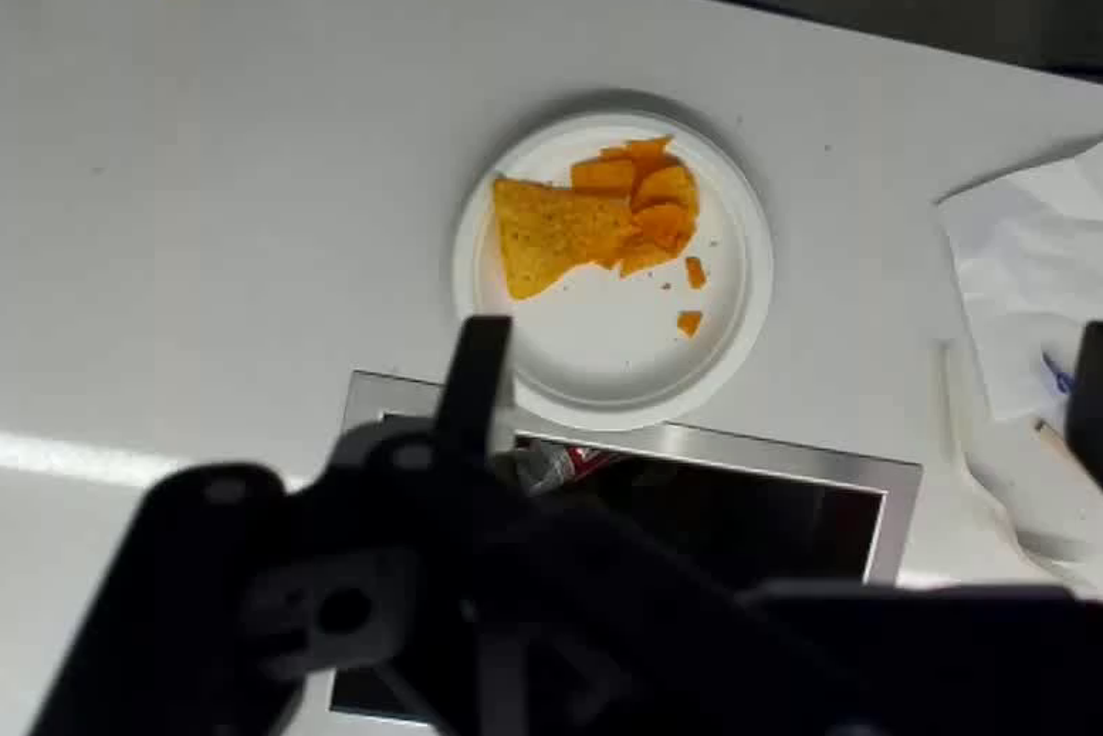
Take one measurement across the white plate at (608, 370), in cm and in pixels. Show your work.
Real size ≈ 15.4 cm
Opposite edges: (531, 136), (703, 402)
Size in pixels = √((703 − 531)² + (402 − 136)²) = 317 px
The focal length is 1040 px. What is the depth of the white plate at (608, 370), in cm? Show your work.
Distance from the camera = focal length × real size / size in pixels = 1040 × 15.4 / 317 = 50.5 cm
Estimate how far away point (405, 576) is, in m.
0.112
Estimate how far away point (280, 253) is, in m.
0.483
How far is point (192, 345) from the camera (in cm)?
48.5
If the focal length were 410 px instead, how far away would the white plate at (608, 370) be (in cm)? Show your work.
Distance from the camera = focal length × real size / size in pixels = 410 × 15.4 / 317 = 19.9 cm
